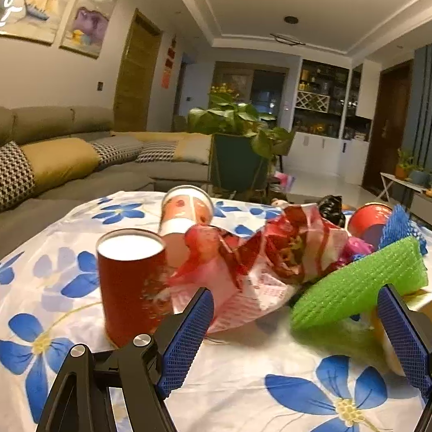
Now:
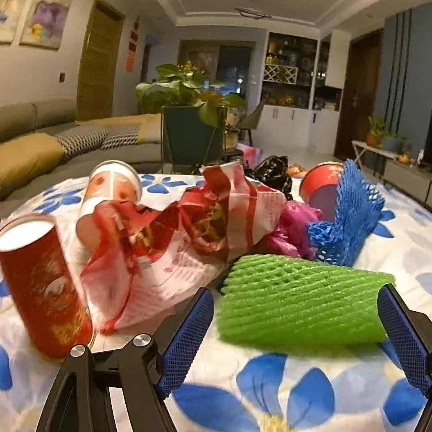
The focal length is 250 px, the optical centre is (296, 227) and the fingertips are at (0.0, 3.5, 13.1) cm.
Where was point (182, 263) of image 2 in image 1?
[267, 282]
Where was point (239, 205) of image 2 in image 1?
[314, 239]
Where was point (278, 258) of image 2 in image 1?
[341, 283]
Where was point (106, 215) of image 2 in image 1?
[205, 237]
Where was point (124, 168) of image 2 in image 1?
[200, 193]
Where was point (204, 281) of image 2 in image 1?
[287, 298]
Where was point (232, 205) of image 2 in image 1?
[309, 238]
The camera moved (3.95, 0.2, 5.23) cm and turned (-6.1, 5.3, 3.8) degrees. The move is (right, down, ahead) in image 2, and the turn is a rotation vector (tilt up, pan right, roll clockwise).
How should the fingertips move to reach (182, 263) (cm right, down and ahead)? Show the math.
In image 1: (267, 282)
Lens distortion: too large to triangulate
Depth by eye ≈ 16.6 cm
Right of the camera ≈ -8.2 cm
Down from the camera ≈ 2.6 cm
Offset = (right, down, depth) − fingertips = (-8.2, 2.6, 16.6) − (0.0, 3.5, 13.1) = (-8.2, -0.9, 3.5) cm
Would closing now pinch that exact spot? no
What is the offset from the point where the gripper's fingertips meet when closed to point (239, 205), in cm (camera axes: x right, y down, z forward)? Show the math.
In image 1: (314, 239)
Lens distortion: small
With the camera's turn undone = (314, 239) rotated by (6.1, -5.3, -3.8) degrees = (291, 212)
Parallax in x = 291 − 239 = 52 px
Pixels from centre = 291 − 296 = -5 px
Depth = (focal length × move right − pixels from centre × move ahead) / parallax = (250 × 3.95 − (-5) × 5.23) / 52 = (987.5 − (-26.15)) / 52 = 1013.65 / 52 = 19.5 cm
Right of the camera = (x − centre x) × depth / focal length = (239 − 296) × 19.5 / 250 = -4.4 cm
Down from the camera = (y − centre y) × depth / focal length = (205 − 227) × 19.5 / 250 = -1.7 cm
Offset = (right, down, depth) − fingertips = (-4.4, -1.7, 19.5) − (0.0, 3.5, 13.1) = (-4.4, -5.2, 6.4) cm
Would closing now pinch that exact spot? no
